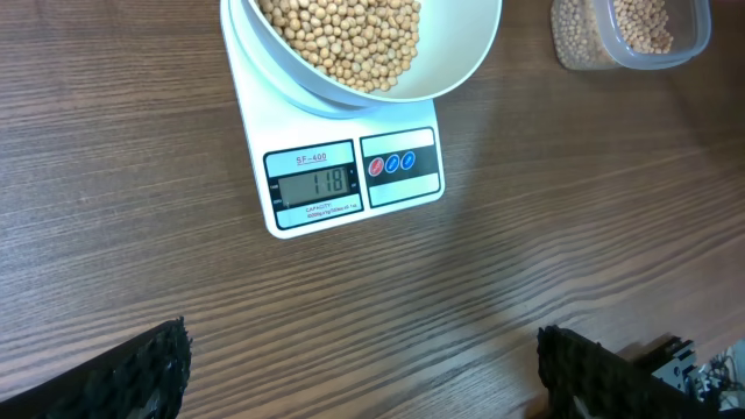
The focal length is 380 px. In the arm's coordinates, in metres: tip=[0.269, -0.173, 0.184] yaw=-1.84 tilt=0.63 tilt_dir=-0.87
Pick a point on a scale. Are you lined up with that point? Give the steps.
Scale: at (347, 158)
Spot straight below the gripper: (268, 269)
Offset right in the picture ≈ 0.052 m
Offset up in the picture ≈ 0.082 m
Picture right, in the arm's axes = (cos(yaw), sin(yaw)) = (cos(-1.84), sin(-1.84)) = (-0.266, -0.964)
Picture up, in the arm's axes = (-sin(yaw), cos(yaw)) = (0.964, -0.266)
Move = offset right · picture right + offset up · picture up = 0.052 · (-0.266, -0.964) + 0.082 · (0.964, -0.266) = (0.065, -0.072) m
Goal = tip + move = (0.269, -0.173) + (0.065, -0.072) = (0.334, -0.245) m
Length of the move = √(0.065² + (-0.072)²) = 0.097 m
Lined up (within 0.02 m)? 0.097 ≥ 0.02, so no
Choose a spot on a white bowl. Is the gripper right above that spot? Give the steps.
White bowl: at (459, 23)
Spot straight below the gripper: (268, 269)
Offset right in the picture ≈ 0.113 m
Offset up in the picture ≈ 0.172 m
Picture right, in the arm's axes = (cos(yaw), sin(yaw)) = (cos(-1.84), sin(-1.84)) = (-0.266, -0.964)
Picture up, in the arm's axes = (-sin(yaw), cos(yaw)) = (0.964, -0.266)
Move = offset right · picture right + offset up · picture up = 0.113 · (-0.266, -0.964) + 0.172 · (0.964, -0.266) = (0.136, -0.155) m
Goal = tip + move = (0.269, -0.173) + (0.136, -0.155) = (0.405, -0.328) m
Length of the move = √(0.136² + (-0.155)²) = 0.206 m
Lined up (within 0.02 m)? 0.206 ≥ 0.02, so no
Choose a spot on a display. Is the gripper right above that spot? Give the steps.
Display: at (311, 186)
Spot straight below the gripper: (268, 269)
Offset right in the picture ≈ 0.026 m
Offset up in the picture ≈ 0.060 m
Picture right, in the arm's axes = (cos(yaw), sin(yaw)) = (cos(-1.84), sin(-1.84)) = (-0.266, -0.964)
Picture up, in the arm's axes = (-sin(yaw), cos(yaw)) = (0.964, -0.266)
Move = offset right · picture right + offset up · picture up = 0.026 · (-0.266, -0.964) + 0.060 · (0.964, -0.266) = (0.051, -0.041) m
Goal = tip + move = (0.269, -0.173) + (0.051, -0.041) = (0.320, -0.214) m
Length of the move = √(0.051² + (-0.041)²) = 0.065 m
Lined up (within 0.02 m)? 0.065 ≥ 0.02, so no
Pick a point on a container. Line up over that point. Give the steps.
Container: at (594, 48)
Spot straight below the gripper: (268, 269)
Offset right in the picture ≈ 0.288 m
Offset up in the picture ≈ 0.204 m
Picture right, in the arm's axes = (cos(yaw), sin(yaw)) = (cos(-1.84), sin(-1.84)) = (-0.266, -0.964)
Picture up, in the arm's axes = (-sin(yaw), cos(yaw)) = (0.964, -0.266)
Move = offset right · picture right + offset up · picture up = 0.288 · (-0.266, -0.964) + 0.204 · (0.964, -0.266) = (0.120, -0.332) m
Goal = tip + move = (0.269, -0.173) + (0.120, -0.332) = (0.389, -0.505) m
Length of the move = √(0.120² + (-0.332)²) = 0.353 m
Lined up before the move (within 0.02 m)? 0.353 ≥ 0.02, so no
